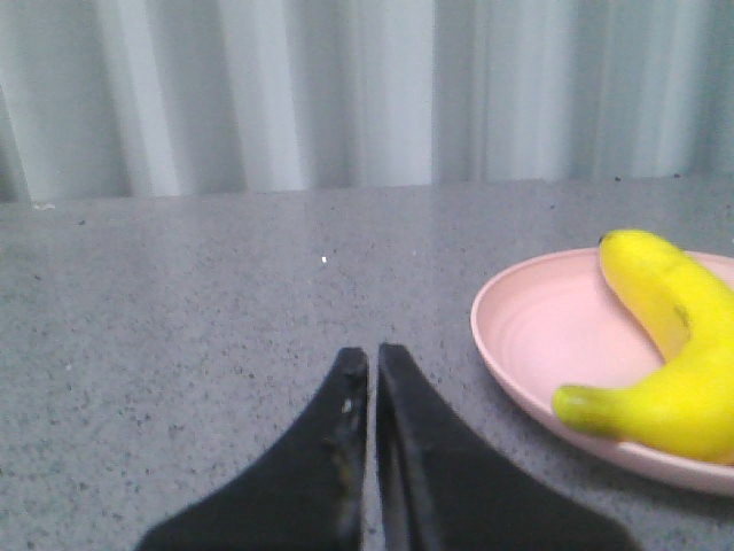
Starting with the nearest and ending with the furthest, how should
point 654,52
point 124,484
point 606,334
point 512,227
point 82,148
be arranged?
1. point 124,484
2. point 606,334
3. point 512,227
4. point 654,52
5. point 82,148

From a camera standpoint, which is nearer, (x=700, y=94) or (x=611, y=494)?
(x=611, y=494)

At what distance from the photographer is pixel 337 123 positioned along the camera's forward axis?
640 mm

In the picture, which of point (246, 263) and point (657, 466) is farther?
point (246, 263)

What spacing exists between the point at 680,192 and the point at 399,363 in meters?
0.571

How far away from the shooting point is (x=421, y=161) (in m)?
0.634

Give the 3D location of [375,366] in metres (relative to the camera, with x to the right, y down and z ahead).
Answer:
(0.004, 0.059, 0.293)

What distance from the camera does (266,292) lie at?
1.336 feet

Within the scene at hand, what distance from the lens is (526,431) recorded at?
257mm

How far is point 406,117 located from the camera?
0.620 meters

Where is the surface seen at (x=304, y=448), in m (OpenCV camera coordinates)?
(-0.008, 0.025, 0.073)

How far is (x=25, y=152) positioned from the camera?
2.088 ft

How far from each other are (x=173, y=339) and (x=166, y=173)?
34.5 centimetres

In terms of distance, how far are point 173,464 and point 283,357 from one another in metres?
0.090

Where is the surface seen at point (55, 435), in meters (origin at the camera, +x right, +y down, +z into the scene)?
(-0.148, 0.086, 0.270)

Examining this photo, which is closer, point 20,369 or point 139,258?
point 20,369

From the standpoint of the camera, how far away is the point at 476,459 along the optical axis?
71mm

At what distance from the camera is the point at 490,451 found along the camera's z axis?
74 mm

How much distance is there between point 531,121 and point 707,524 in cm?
48.3

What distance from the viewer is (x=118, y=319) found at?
37.9cm

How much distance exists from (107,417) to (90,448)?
0.023 meters

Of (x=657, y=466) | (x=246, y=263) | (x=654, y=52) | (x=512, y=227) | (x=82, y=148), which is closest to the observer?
(x=657, y=466)

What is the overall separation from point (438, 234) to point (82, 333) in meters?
0.288
